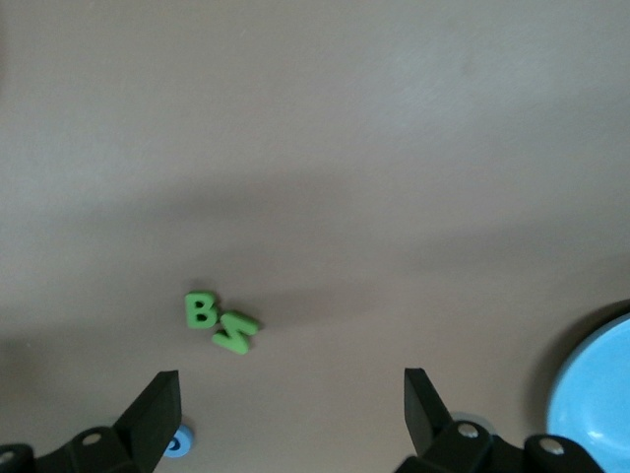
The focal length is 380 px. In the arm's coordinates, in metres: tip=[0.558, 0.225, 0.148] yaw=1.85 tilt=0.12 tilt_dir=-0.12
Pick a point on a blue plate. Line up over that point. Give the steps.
Blue plate: at (589, 406)
Going straight down, the gripper lands at: (310, 268)
Error right in the picture ~ 0.246 m
Error up in the picture ~ -0.128 m
Picture right, in the arm's axes = (cos(yaw), sin(yaw)) = (cos(1.85), sin(1.85)) = (-0.276, 0.961)
Picture up, in the arm's axes = (-sin(yaw), cos(yaw)) = (-0.961, -0.276)
Move = error right * picture right + error up * picture up = 0.246 * (-0.276, 0.961) + (-0.128) * (-0.961, -0.276) = (0.055, 0.272) m
Target = tip + move = (0.558, 0.225) + (0.055, 0.272) = (0.613, 0.497) m
Distance to move = sqrt(0.055**2 + 0.272**2) = 0.278 m
Lined up already (within 0.02 m)? 0.278 >= 0.02, so no
